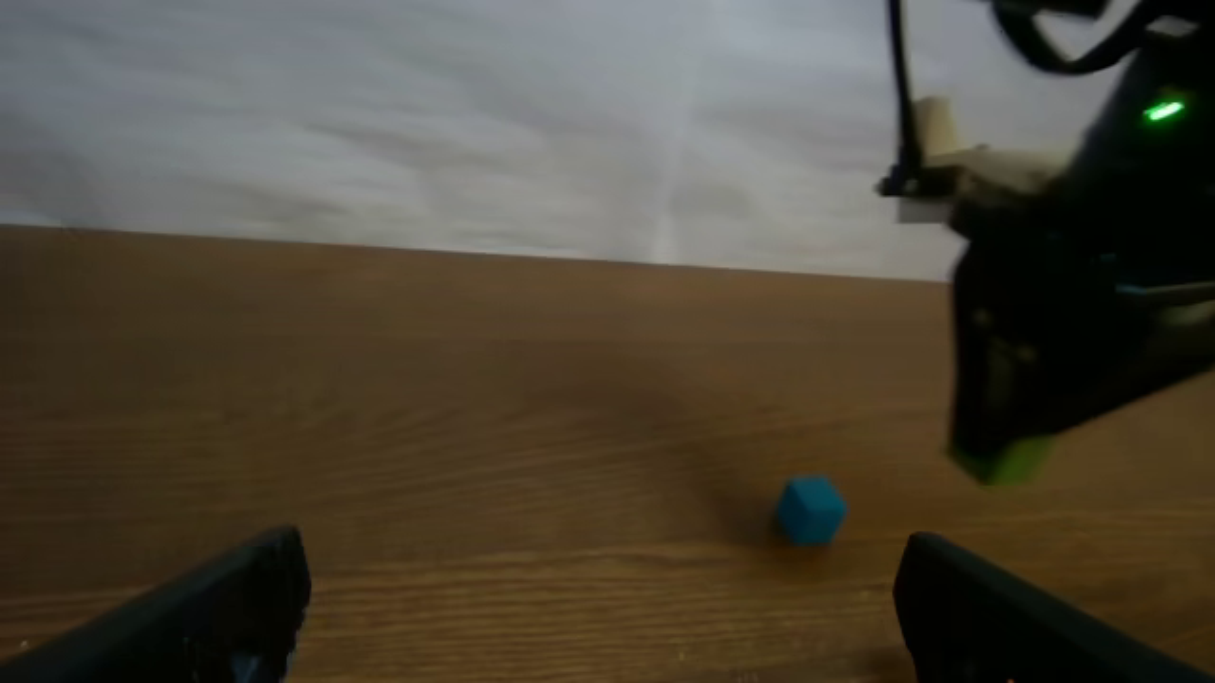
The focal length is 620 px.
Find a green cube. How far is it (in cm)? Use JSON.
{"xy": [1001, 456], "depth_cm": 24.6}
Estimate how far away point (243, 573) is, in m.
0.084
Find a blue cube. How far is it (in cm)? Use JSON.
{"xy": [807, 509], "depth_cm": 34.3}
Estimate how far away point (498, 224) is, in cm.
62.4
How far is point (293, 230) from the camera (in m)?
0.580
